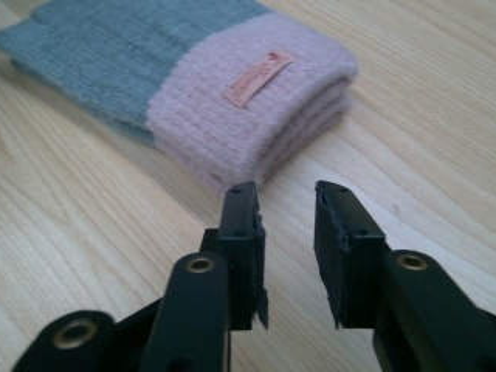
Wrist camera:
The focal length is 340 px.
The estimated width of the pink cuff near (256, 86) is 8.3 centimeters.
